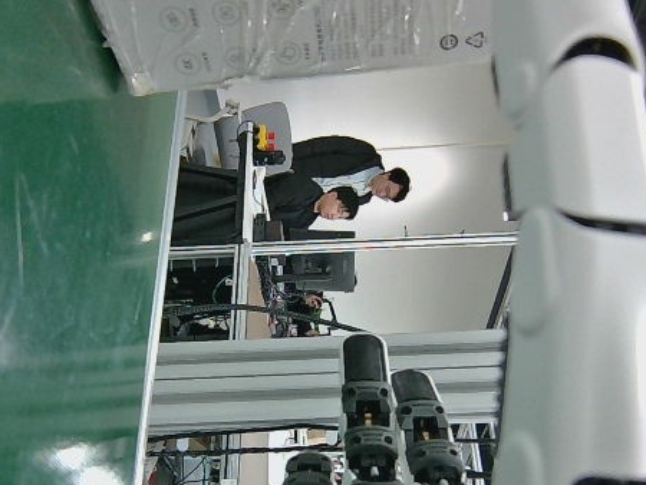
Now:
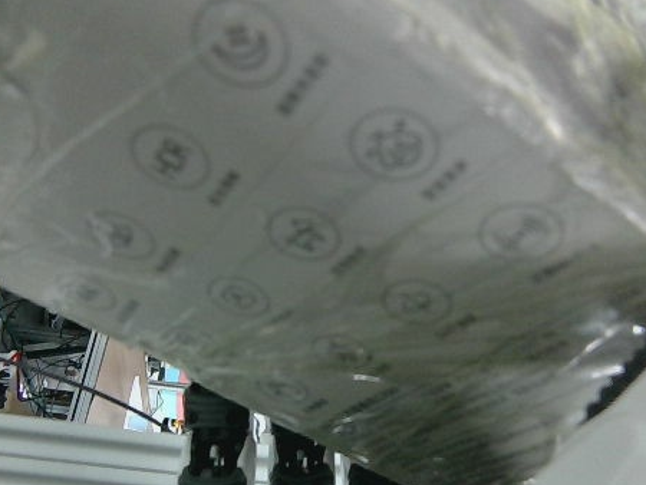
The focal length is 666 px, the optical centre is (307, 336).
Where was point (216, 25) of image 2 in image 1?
out of view
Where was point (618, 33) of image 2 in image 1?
out of view
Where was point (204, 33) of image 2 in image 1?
out of view
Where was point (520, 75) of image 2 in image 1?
out of view
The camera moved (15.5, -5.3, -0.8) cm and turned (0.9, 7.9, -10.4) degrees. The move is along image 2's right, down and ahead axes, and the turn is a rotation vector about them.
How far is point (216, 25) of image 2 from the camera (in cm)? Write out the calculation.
Match in image 1: out of view, so can't triangulate
Depth ≈ 6.1 cm
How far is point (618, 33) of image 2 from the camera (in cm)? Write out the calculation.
Match in image 1: out of view, so can't triangulate
Depth ≈ 8.4 cm
